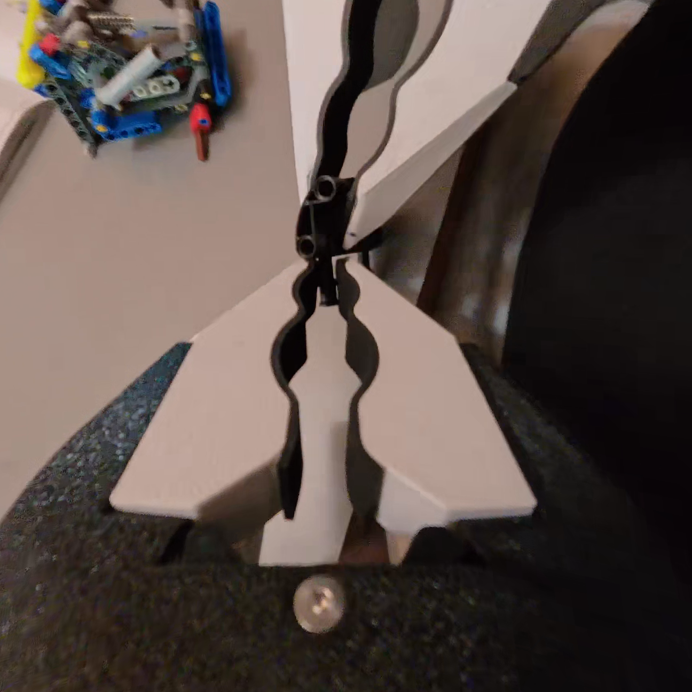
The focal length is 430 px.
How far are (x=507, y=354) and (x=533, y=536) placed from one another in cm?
10.5

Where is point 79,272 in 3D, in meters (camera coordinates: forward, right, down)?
(0.218, -0.142, -0.040)

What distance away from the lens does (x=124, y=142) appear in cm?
22.8

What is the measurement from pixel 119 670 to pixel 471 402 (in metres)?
0.065

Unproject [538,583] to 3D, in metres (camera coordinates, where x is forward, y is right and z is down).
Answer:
(0.060, 0.024, 0.030)

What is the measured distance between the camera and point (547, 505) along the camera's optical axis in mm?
69

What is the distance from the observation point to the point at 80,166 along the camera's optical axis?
0.769ft

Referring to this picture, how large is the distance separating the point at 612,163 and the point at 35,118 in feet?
1.036

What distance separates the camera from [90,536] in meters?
0.061

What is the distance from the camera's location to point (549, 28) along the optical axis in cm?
8.7

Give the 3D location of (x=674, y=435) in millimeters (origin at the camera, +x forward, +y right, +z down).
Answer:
(123, 88, 23)

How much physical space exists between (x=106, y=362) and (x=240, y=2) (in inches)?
8.37

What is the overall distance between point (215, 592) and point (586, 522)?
0.171 feet

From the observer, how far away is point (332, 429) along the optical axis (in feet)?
0.549

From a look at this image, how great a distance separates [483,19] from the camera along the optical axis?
9.0cm

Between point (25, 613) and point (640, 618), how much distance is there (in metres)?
0.075

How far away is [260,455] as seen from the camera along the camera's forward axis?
0.073 meters

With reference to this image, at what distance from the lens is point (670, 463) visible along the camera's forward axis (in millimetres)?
124
